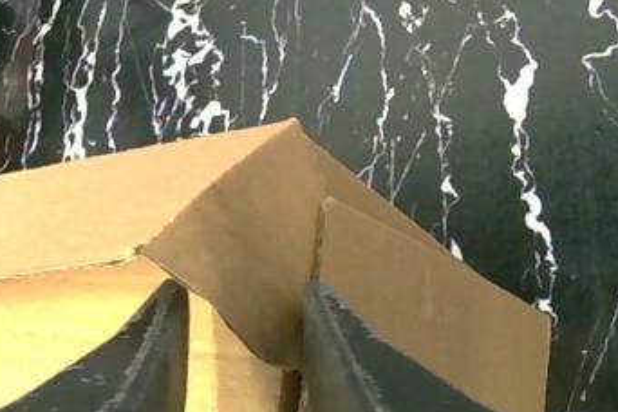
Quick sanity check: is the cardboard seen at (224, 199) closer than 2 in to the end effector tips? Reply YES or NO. YES
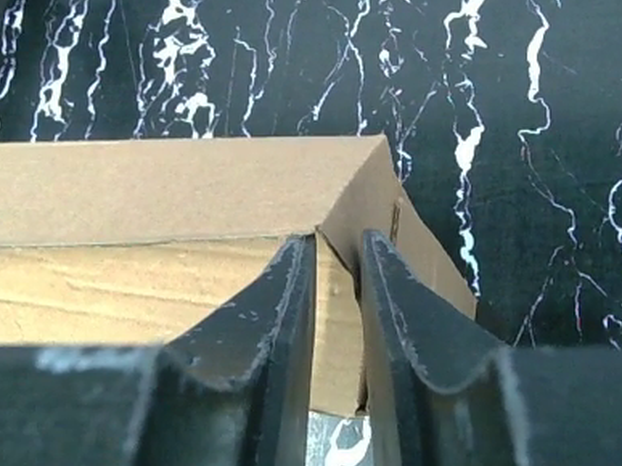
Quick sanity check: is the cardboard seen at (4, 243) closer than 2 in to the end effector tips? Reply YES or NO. NO
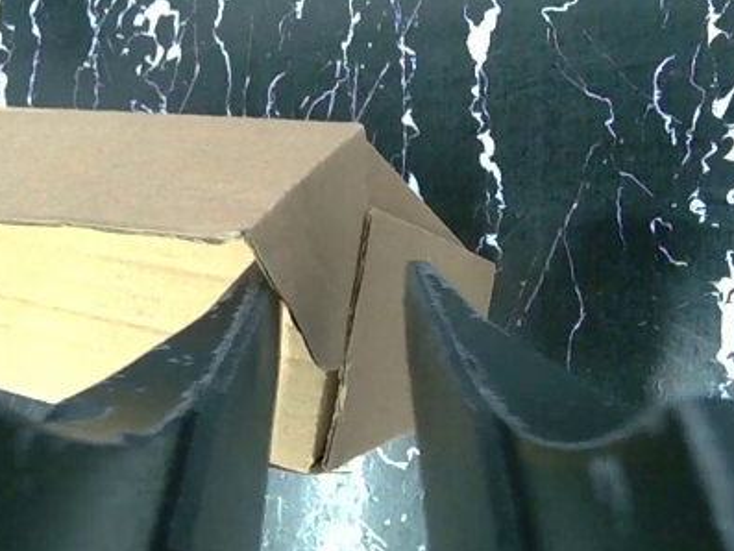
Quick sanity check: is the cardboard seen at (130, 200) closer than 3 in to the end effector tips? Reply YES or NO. YES
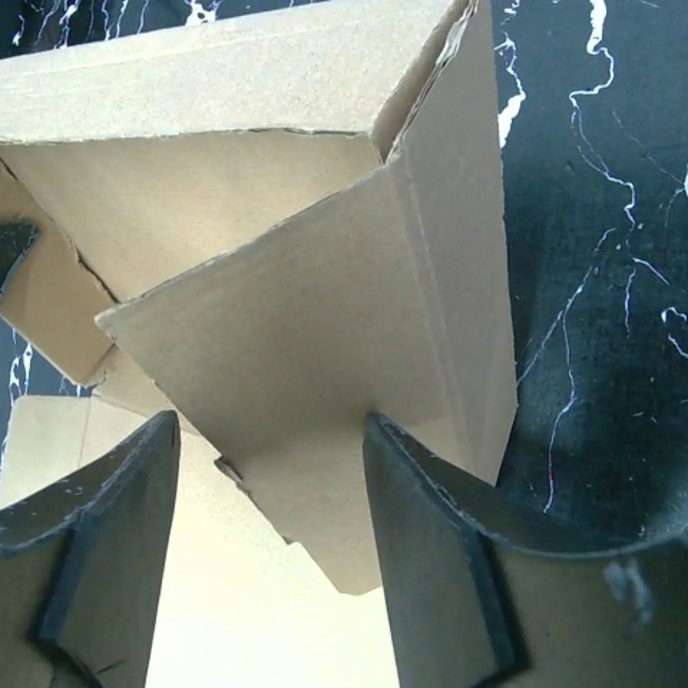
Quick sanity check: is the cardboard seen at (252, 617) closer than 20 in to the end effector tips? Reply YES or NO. YES
